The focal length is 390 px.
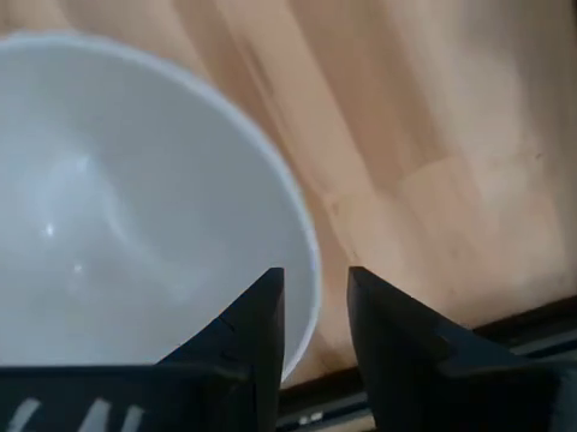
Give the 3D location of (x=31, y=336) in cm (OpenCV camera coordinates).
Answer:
(-11.2, 5.3, 16.7)

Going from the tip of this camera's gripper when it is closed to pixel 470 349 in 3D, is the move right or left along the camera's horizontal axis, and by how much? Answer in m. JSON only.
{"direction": "right", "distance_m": 0.020}

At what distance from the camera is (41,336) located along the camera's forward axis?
169mm

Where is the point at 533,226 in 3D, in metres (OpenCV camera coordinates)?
(0.123, 0.005, 0.197)

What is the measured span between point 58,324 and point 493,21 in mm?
230

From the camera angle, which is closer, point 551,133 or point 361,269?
point 361,269

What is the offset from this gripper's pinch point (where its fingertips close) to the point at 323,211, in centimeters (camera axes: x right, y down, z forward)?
(0.9, -2.1, 9.2)

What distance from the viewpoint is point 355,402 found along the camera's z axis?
234mm

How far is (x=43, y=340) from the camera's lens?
169 millimetres

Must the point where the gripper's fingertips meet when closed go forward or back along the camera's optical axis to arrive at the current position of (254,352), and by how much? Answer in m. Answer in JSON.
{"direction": "back", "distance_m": 0.048}

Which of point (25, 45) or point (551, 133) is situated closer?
point (25, 45)

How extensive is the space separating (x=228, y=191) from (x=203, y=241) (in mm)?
34

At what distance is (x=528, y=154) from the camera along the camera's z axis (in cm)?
18.3

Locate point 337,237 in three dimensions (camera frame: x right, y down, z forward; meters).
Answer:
(0.026, 0.011, 0.207)

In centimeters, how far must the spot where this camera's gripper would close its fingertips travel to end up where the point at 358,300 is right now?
2.0

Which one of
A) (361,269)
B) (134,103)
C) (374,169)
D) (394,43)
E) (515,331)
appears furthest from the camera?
(515,331)

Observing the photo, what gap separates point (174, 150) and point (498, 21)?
0.475ft

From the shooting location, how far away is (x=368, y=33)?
0.544 ft

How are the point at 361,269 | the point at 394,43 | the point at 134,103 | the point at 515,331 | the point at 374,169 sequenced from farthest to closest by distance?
1. the point at 515,331
2. the point at 374,169
3. the point at 394,43
4. the point at 134,103
5. the point at 361,269

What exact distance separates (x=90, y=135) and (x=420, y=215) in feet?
0.516

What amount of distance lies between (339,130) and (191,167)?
7.0cm

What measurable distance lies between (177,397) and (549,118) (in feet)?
0.652

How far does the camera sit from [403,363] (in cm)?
6.9

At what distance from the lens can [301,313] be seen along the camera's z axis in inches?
5.52

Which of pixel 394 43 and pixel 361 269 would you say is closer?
pixel 361 269

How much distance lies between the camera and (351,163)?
190 mm

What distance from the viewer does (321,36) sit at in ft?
0.549
